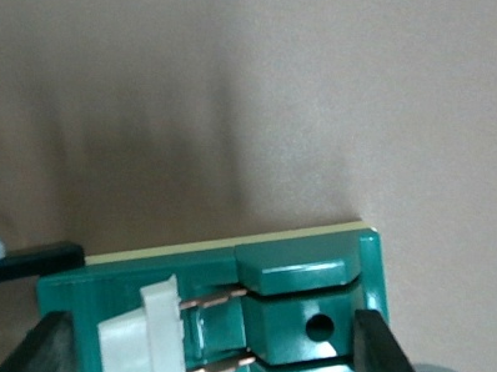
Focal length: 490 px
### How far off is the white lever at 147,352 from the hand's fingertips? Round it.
approx. 1 inch

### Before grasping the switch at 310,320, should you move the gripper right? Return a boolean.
true

